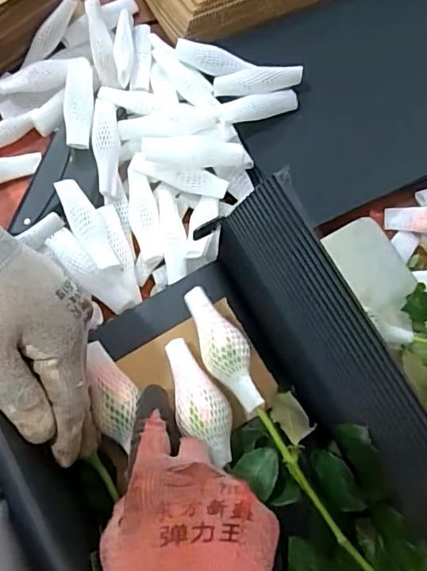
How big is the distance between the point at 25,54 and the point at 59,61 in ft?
0.130

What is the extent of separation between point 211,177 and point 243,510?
11.21 inches

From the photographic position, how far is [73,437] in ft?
0.932

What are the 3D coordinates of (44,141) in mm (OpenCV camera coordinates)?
(-163, -139, 481)

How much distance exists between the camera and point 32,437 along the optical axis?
0.273m

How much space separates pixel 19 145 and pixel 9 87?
0.053 metres

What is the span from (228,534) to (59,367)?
119 mm

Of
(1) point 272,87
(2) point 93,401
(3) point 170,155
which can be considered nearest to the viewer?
(2) point 93,401

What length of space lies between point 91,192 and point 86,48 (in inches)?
6.70

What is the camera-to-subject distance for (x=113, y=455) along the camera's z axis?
340 millimetres

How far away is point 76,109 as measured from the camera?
18.09 inches

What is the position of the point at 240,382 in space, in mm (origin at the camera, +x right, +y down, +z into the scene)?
(15, 57, 309)

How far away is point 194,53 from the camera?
0.482 metres

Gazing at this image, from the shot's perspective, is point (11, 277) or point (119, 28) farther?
point (119, 28)

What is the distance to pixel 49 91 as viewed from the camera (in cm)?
47.5

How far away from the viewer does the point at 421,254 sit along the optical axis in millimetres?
501

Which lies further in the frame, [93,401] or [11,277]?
[93,401]

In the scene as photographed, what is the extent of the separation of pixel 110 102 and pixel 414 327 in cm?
34.8

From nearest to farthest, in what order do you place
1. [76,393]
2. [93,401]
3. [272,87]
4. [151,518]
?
1. [151,518]
2. [76,393]
3. [93,401]
4. [272,87]

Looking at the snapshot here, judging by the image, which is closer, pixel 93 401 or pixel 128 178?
pixel 93 401

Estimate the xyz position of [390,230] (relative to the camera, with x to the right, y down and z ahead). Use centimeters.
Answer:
(17.2, -5.6, 50.3)

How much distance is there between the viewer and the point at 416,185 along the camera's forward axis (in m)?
0.497

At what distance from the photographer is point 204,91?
0.483 meters
